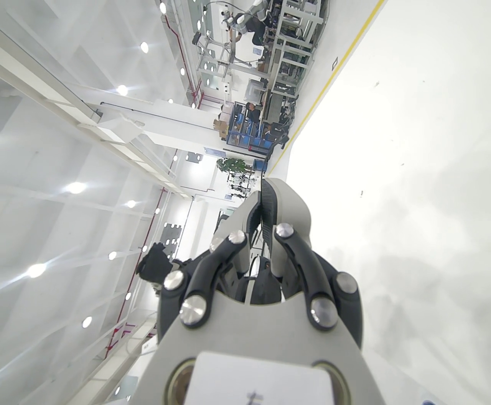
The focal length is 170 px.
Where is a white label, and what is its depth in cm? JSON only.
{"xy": [222, 379], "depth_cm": 4.5}
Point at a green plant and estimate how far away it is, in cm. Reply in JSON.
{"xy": [231, 165], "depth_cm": 591.9}
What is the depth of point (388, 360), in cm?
18.9
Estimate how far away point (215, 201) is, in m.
7.43
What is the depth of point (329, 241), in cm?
35.0
